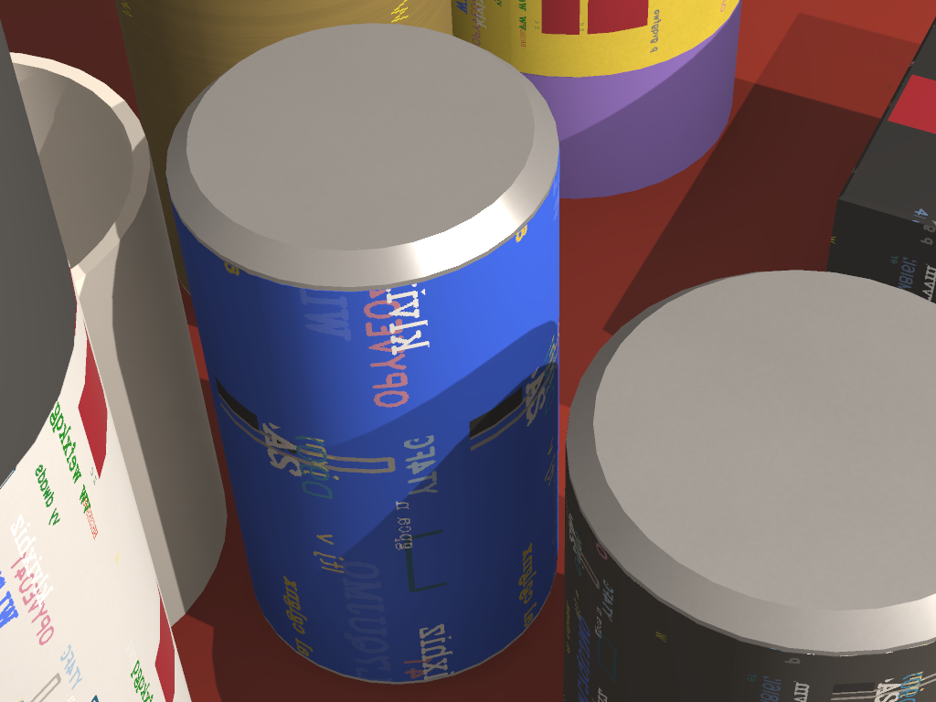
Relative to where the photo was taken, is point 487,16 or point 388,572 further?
point 487,16

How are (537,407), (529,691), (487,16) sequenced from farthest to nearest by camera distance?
(487,16) → (529,691) → (537,407)

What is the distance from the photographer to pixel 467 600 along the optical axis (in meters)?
0.34

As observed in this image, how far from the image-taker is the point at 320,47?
0.31m

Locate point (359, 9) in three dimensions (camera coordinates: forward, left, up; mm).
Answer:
(363, 22, 70)

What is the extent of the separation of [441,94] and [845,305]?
0.08 m

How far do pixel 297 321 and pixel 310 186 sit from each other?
0.072 ft

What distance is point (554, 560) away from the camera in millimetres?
372

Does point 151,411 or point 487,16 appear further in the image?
point 487,16

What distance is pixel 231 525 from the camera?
39.5 cm

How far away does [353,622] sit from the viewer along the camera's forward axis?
346mm

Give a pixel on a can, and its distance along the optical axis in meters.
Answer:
(381, 339), 0.286 meters

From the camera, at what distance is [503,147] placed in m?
0.29

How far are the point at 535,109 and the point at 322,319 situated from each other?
0.05m

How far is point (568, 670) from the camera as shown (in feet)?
1.00

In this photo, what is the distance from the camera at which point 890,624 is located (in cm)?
24.3

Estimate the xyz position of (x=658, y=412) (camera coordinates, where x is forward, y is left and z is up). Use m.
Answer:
(0.268, -0.029, -0.009)
